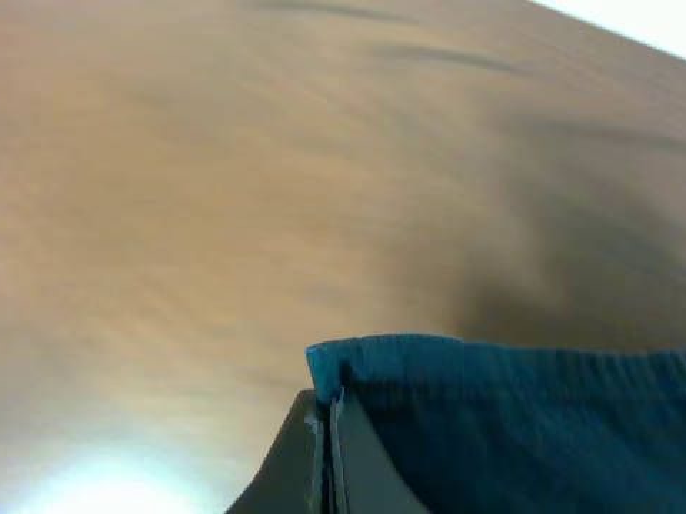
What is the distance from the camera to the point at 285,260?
0.247m

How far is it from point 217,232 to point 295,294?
0.056m

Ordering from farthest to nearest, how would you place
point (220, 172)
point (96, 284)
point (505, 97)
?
point (505, 97) → point (220, 172) → point (96, 284)

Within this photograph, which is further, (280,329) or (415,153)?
(415,153)

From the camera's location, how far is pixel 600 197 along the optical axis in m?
0.267

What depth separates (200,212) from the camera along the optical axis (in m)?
0.255

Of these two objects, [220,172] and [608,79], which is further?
[608,79]

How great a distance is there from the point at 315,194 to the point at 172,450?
0.149 metres

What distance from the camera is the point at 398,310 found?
240mm

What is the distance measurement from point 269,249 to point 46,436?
0.139 m

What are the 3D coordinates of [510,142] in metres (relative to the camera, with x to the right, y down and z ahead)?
(0.099, -0.068, 0.278)

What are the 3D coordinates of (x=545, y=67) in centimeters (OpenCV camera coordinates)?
(12.8, -12.1, 29.8)

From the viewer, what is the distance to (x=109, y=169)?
0.862 feet

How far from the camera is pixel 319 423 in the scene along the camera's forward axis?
7.9 centimetres

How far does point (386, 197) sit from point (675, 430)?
0.179 metres

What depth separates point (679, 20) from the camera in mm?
273

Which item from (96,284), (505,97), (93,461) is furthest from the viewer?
(505,97)

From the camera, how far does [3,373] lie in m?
0.221

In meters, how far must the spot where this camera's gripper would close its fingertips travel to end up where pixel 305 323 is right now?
0.142

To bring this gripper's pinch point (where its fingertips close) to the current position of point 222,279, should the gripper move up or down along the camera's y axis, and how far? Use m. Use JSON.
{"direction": "up", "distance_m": 0.023}

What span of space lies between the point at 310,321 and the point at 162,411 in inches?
3.28

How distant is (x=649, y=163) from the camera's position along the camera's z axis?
276 millimetres

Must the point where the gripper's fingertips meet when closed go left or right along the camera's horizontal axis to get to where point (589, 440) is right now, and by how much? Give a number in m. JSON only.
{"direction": "right", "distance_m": 0.118}

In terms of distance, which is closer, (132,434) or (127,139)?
(132,434)

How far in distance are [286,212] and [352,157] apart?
51 millimetres

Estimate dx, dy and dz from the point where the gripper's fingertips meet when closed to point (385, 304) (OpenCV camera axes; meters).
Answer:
(0.026, -0.010, 0.146)

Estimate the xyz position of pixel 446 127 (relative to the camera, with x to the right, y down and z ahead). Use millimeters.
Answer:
(62, -78, 280)
